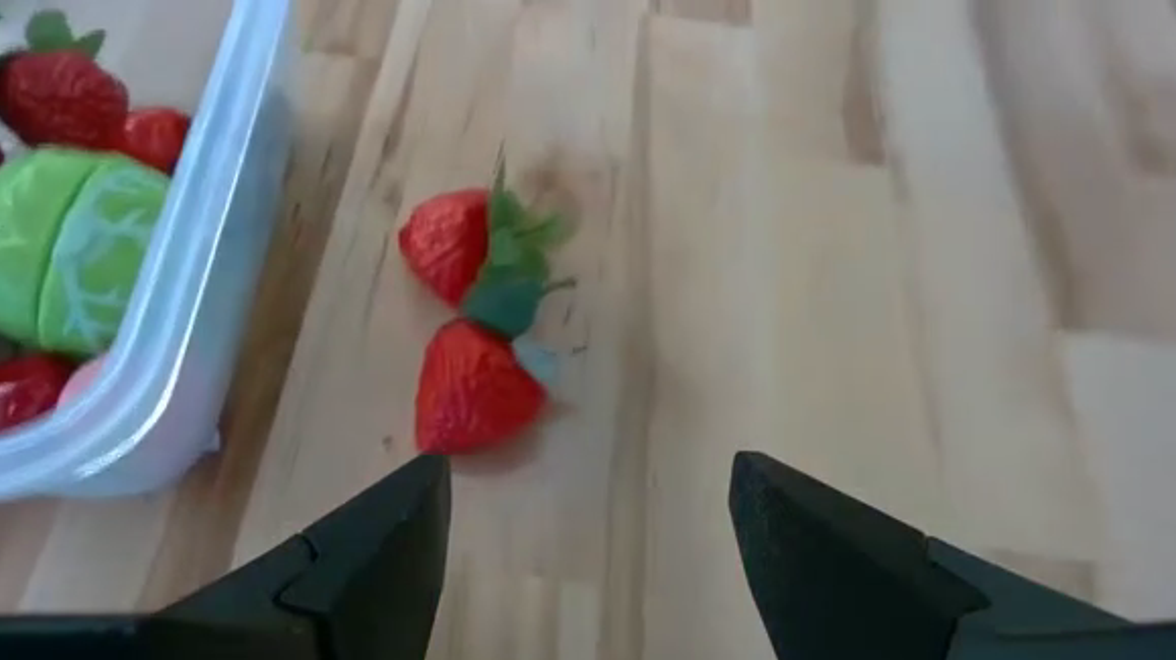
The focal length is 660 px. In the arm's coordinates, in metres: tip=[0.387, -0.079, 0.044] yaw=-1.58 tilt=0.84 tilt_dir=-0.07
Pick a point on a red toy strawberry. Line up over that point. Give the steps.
Red toy strawberry: at (480, 392)
Spot straight below the gripper: (573, 561)
Gap right in the image ≈ -0.023 m
Gap up in the image ≈ 0.032 m
Image right, in the arm's axes = (cos(yaw), sin(yaw)) = (cos(-1.58), sin(-1.58)) = (-0.009, -1.000)
Image up, in the arm's axes = (-sin(yaw), cos(yaw)) = (1.000, -0.009)
Move = gap right × image right + gap up × image up = -0.023 × (-0.009, -1.000) + 0.032 × (1.000, -0.009) = (0.032, 0.023) m
Target = tip + move = (0.387, -0.079) + (0.032, 0.023) = (0.419, -0.056) m
Distance to move = √(0.032² + 0.023²) = 0.039 m
Lined up before the move (within 0.02 m)? 0.039 ≥ 0.02, so no
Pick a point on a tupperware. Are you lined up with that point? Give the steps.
Tupperware: at (118, 443)
Spot straight below the gripper: (573, 561)
Gap right in the image ≈ -0.076 m
Gap up in the image ≈ 0.002 m
Image right, in the arm's axes = (cos(yaw), sin(yaw)) = (cos(-1.58), sin(-1.58)) = (-0.009, -1.000)
Image up, in the arm's axes = (-sin(yaw), cos(yaw)) = (1.000, -0.009)
Move = gap right × image right + gap up × image up = -0.076 × (-0.009, -1.000) + 0.002 × (1.000, -0.009) = (0.003, 0.076) m
Target = tip + move = (0.387, -0.079) + (0.003, 0.076) = (0.390, -0.003) m
Distance to move = √(0.003² + 0.076²) = 0.076 m
Lined up (within 0.02 m)? 0.076 ≥ 0.02, so no
